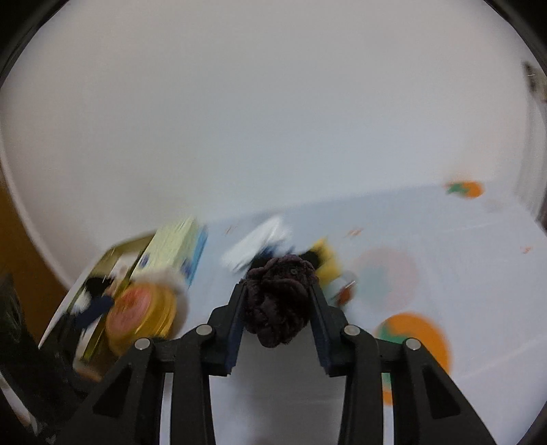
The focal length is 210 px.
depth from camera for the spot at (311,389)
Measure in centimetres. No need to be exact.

13 centimetres

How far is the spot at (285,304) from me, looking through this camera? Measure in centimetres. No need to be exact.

11 centimetres

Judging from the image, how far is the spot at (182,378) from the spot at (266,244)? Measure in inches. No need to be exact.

9 inches

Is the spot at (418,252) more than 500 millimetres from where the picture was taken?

no

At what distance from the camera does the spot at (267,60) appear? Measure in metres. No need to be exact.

0.22 metres

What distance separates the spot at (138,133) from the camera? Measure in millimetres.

305 millimetres

